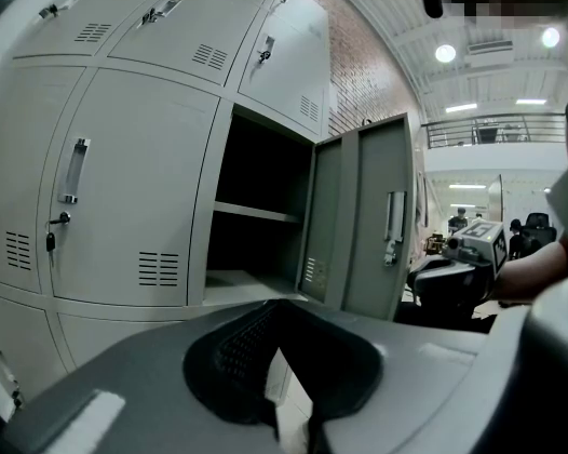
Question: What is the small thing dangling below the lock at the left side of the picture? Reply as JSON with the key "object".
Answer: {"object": "key"}

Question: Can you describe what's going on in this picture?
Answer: A wide-angle view from a gripper shows a bank of light grey metal cabinets, with another gripper device near a person's arm on the right and a bright, high-ceilinged room behind.

Question: Which is the more faraway one, the surface at <275, 292> or the surface at <208, 138>?
Answer: The surface at <275, 292>.

Question: how far away is the surface at <328, 250> from the camera in this shot
Answer: About 344 millimeters.

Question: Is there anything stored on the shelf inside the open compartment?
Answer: No, it looks empty.

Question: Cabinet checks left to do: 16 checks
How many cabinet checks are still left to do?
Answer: 16 checks

